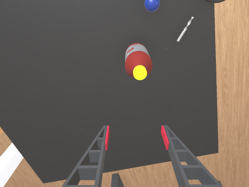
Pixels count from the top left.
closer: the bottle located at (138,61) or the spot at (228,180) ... bottle located at (138,61)
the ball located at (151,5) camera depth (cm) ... 42.1
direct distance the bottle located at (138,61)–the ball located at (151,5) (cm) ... 15.8
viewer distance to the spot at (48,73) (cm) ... 55.1
